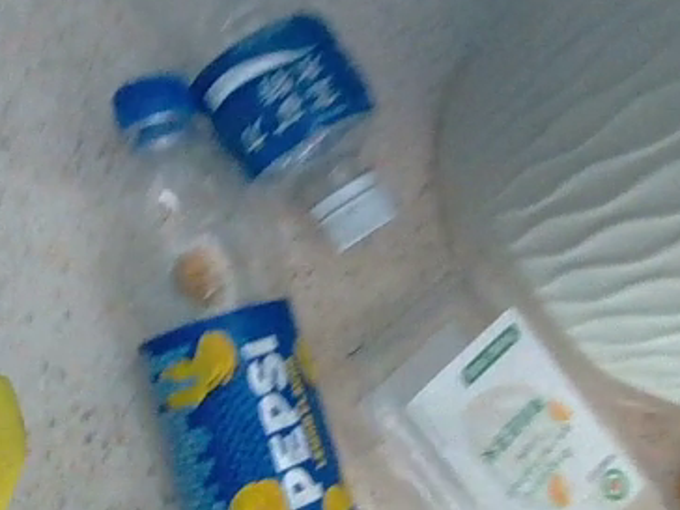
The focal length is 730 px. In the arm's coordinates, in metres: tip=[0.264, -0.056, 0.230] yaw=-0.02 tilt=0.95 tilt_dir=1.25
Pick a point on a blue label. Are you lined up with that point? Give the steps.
Blue label: at (262, 492)
Spot straight below the gripper: (184, 445)
Gap right in the image ≈ 0.024 m
Gap up in the image ≈ -0.014 m
Image right, in the arm's axes = (cos(yaw), sin(yaw)) = (cos(-0.02), sin(-0.02)) = (1.000, -0.020)
Image up, in the arm's axes = (-sin(yaw), cos(yaw)) = (0.020, 1.000)
Move = gap right × image right + gap up × image up = 0.024 × (1.000, -0.020) + (-0.014) × (0.020, 1.000) = (0.024, -0.014) m
New position = tip + move = (0.264, -0.056) + (0.024, -0.014) = (0.288, -0.070) m
Length of the move = √(0.024² + (-0.014)²) = 0.028 m
Lined up (within 0.02 m)? 0.028 ≥ 0.02, so no
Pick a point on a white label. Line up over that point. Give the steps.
White label: at (503, 413)
Spot straight below the gripper: (184, 445)
Gap right in the image ≈ 0.115 m
Gap up in the image ≈ 0.013 m
Image right, in the arm's axes = (cos(yaw), sin(yaw)) = (cos(-0.02), sin(-0.02)) = (1.000, -0.020)
Image up, in the arm's axes = (-sin(yaw), cos(yaw)) = (0.020, 1.000)
Move = gap right × image right + gap up × image up = 0.115 × (1.000, -0.020) + 0.013 × (0.020, 1.000) = (0.115, 0.011) m
New position = tip + move = (0.264, -0.056) + (0.115, 0.011) = (0.379, -0.045) m
Length of the move = √(0.115² + 0.011²) = 0.116 m
Already lined up (within 0.02 m)? 0.116 ≥ 0.02, so no
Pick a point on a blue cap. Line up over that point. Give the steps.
Blue cap: at (154, 105)
Spot straight below the gripper: (184, 445)
Gap right in the image ≈ -0.024 m
Gap up in the image ≈ 0.118 m
Image right, in the arm's axes = (cos(yaw), sin(yaw)) = (cos(-0.02), sin(-0.02)) = (1.000, -0.020)
Image up, in the arm's axes = (-sin(yaw), cos(yaw)) = (0.020, 1.000)
Move = gap right × image right + gap up × image up = -0.024 × (1.000, -0.020) + 0.118 × (0.020, 1.000) = (-0.022, 0.118) m
New position = tip + move = (0.264, -0.056) + (-0.022, 0.118) = (0.242, 0.062) m
Length of the move = √((-0.022)² + 0.118²) = 0.120 m
Already lined up (within 0.02 m)? 0.120 ≥ 0.02, so no
